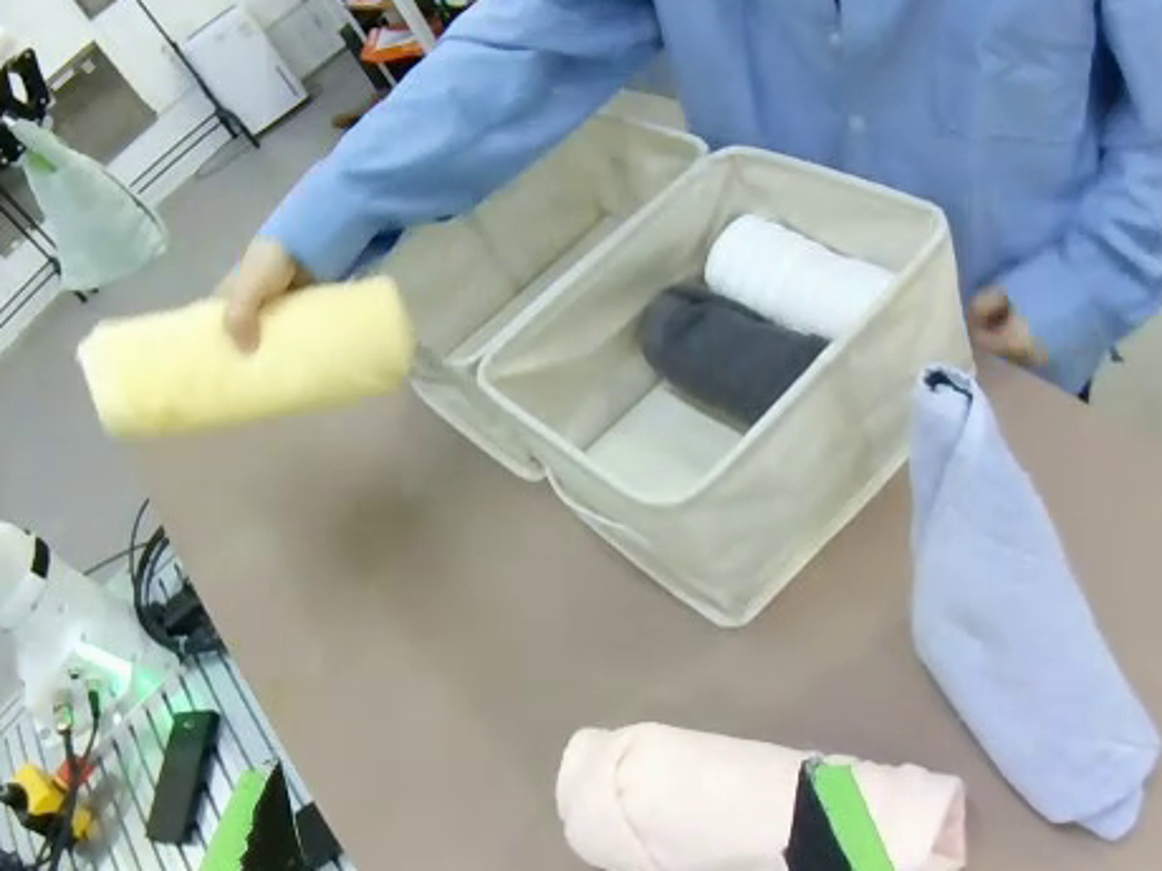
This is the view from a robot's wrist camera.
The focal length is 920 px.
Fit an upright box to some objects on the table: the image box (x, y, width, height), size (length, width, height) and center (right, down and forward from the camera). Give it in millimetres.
1. light blue folded cloth: [909, 366, 253, 475], [197, 81, 188], [228, 99, 421] mm

